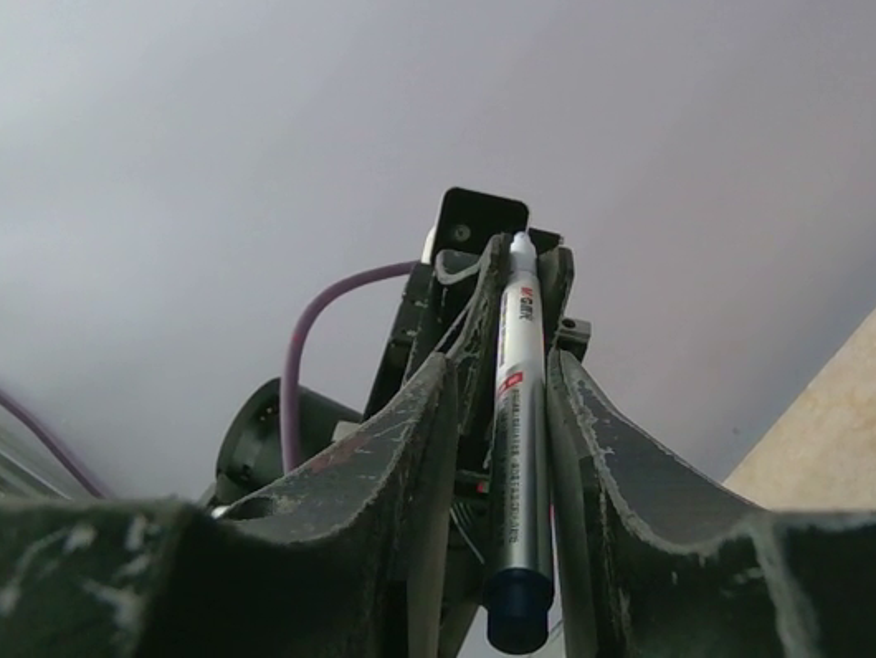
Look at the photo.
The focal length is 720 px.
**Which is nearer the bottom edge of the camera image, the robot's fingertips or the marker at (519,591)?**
the marker at (519,591)

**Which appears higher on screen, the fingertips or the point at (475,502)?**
the fingertips

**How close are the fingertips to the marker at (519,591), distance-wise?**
6.2 cm

